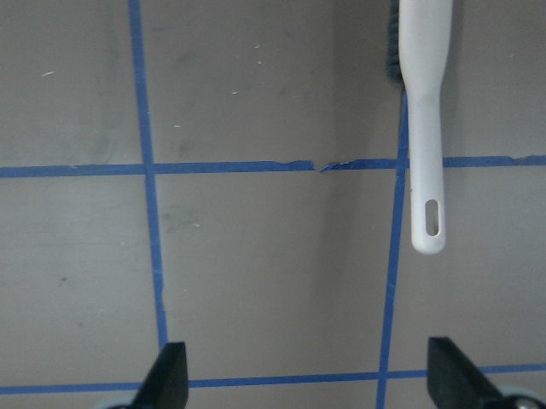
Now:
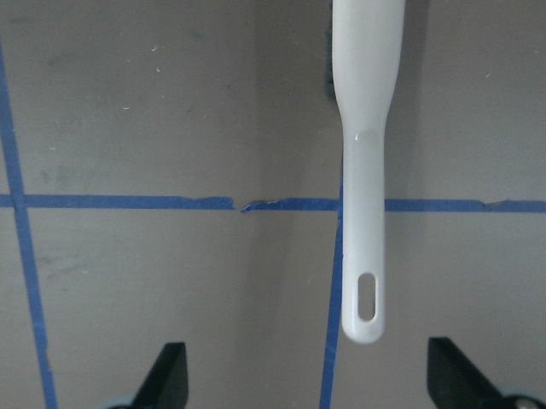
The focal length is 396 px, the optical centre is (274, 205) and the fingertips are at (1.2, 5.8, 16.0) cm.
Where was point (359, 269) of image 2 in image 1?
[425, 197]
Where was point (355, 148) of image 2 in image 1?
[419, 108]
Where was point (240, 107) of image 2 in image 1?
[320, 88]
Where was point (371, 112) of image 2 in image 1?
[430, 80]
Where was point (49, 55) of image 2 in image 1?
[178, 55]
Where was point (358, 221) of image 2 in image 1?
[423, 161]
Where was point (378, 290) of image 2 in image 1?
[440, 213]
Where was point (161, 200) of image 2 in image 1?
[257, 165]
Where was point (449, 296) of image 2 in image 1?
[486, 235]
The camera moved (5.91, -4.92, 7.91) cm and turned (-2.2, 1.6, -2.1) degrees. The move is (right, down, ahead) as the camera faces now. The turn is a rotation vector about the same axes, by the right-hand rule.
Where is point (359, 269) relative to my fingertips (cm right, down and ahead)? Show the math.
Same point in image 1: (425, 197)
Lens distortion: small
With the camera's turn undone = (425, 197) rotated by (2.2, -1.6, 2.1) degrees = (413, 187)
Parallax in y = 187 - 269 = -82 px
Pixels from centre = 187 - 205 = -18 px
Depth = (focal length * move down - pixels from centre * move ahead) / parallax = (396 * (-4.92) - (-18) * 7.91) / (-82) = (-1948.32 - (-142.38)) / (-82) = -1805.94 / (-82) = 22.0 cm
Right of the camera = (x - centre x) * depth / focal length = (359 - 274) * 22.0 / 396 = 4.7 cm
Down from the camera = (y - centre y) * depth / focal length = (269 - 205) * 22.0 / 396 = 3.6 cm
Offset = (right, down, depth) - fingertips = (4.7, 3.6, 22.0) - (1.2, 5.8, 16.0) = (3.5, -2.2, 6.0) cm
Between the fingers? no
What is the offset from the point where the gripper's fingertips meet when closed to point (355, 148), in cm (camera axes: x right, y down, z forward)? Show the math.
Same point in image 1: (419, 108)
Lens distortion: small
With the camera's turn undone = (419, 108) rotated by (2.2, -1.6, 2.1) degrees = (412, 98)
Parallax in x = 412 - 355 = 57 px
Pixels from centre = 412 - 274 = 138 px
Depth = (focal length * move right - pixels from centre * move ahead) / parallax = (396 * 5.91 - 138 * 7.91) / 57 = (2340.36 - 1091.58) / 57 = 1248.78 / 57 = 21.9 cm
Right of the camera = (x - centre x) * depth / focal length = (355 - 274) * 21.9 / 396 = 4.5 cm
Down from the camera = (y - centre y) * depth / focal length = (148 - 205) * 21.9 / 396 = -3.2 cm
Offset = (right, down, depth) - fingertips = (4.5, -3.2, 21.9) - (1.2, 5.8, 16.0) = (3.3, -9.0, 5.9) cm
Between the fingers? no
